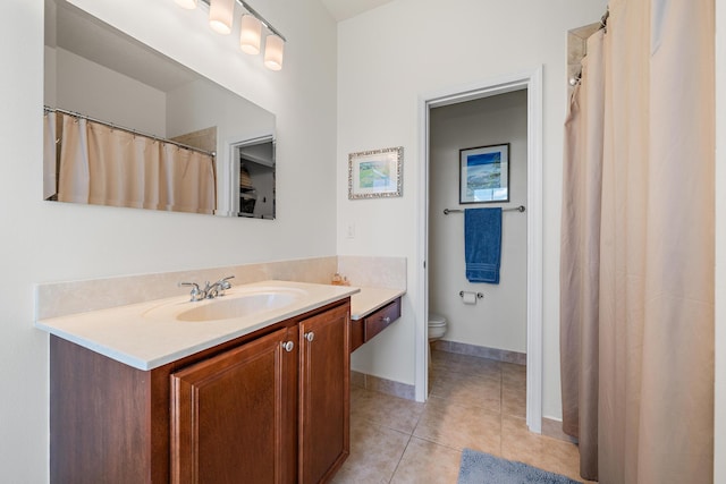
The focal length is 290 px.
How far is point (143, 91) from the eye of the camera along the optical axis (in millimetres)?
1084

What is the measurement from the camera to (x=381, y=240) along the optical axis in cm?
205

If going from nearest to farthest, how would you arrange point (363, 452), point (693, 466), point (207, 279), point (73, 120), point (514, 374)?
point (693, 466) < point (73, 120) < point (207, 279) < point (363, 452) < point (514, 374)

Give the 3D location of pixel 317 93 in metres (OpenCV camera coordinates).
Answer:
(-0.32, -1.02, 2.01)

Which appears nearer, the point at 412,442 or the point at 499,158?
the point at 412,442

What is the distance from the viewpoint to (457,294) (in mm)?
2822

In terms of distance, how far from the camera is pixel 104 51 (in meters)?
0.99

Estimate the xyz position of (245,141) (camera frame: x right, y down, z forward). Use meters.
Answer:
(-0.60, -0.51, 1.49)

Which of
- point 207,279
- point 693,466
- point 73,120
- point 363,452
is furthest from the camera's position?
point 363,452

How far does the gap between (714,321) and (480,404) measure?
1624 mm

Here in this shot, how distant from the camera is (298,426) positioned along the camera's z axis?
3.24ft

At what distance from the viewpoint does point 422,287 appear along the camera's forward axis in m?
1.95

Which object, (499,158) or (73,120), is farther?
(499,158)

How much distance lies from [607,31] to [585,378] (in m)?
1.41

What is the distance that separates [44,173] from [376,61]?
195 cm

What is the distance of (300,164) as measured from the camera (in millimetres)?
1856

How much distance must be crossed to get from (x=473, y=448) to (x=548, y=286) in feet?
3.16

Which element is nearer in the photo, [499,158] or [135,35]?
[135,35]

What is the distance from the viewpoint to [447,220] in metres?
2.87

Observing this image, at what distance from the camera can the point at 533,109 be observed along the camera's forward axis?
166 cm

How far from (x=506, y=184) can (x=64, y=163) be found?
2.77m

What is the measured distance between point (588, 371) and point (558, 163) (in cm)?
106

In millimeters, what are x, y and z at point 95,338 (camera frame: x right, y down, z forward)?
(-620, 224, 677)
